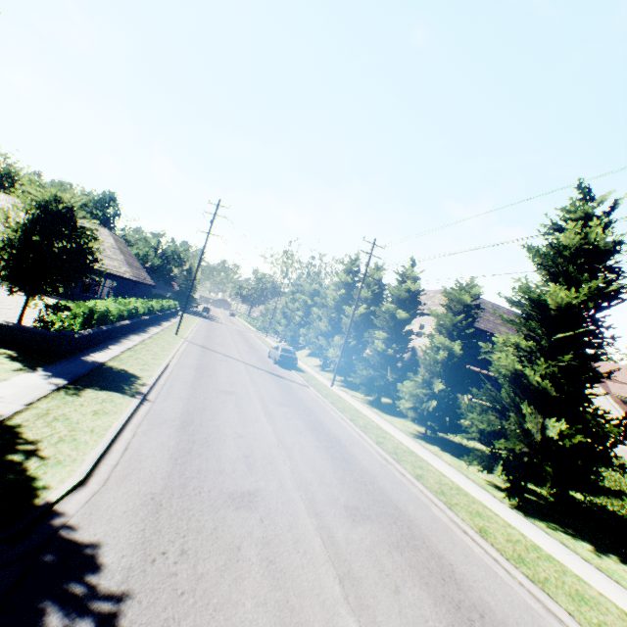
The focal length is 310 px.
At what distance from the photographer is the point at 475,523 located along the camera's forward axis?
27.6ft

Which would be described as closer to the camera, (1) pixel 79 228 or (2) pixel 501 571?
(2) pixel 501 571

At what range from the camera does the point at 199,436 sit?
8875mm

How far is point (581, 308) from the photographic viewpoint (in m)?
11.2

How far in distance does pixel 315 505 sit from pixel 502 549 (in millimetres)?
4650

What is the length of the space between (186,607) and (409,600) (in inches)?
140

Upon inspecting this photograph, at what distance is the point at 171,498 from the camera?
5.92 metres

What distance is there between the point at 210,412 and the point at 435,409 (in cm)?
1110

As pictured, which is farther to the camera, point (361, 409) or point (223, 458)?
point (361, 409)

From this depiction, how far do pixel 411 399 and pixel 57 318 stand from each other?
56.2ft

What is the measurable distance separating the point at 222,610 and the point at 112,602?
1.33m

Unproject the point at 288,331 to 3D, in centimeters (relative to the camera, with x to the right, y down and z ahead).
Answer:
(-343, 249, 4303)

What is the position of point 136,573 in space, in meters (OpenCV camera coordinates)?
(-2.36, 3.47, 4.18)

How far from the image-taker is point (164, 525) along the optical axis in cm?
516

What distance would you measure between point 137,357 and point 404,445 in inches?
517

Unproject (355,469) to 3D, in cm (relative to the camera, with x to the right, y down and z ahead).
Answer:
(131, 491, 984)

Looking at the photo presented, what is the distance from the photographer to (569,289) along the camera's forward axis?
38.9 ft

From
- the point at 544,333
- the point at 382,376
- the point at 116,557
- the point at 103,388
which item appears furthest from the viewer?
the point at 382,376

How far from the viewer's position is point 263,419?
11898 mm

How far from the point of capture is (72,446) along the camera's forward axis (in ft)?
21.1

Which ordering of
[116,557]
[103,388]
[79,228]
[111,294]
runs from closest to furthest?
[116,557], [103,388], [79,228], [111,294]

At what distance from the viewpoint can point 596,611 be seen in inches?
244

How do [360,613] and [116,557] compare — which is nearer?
[116,557]
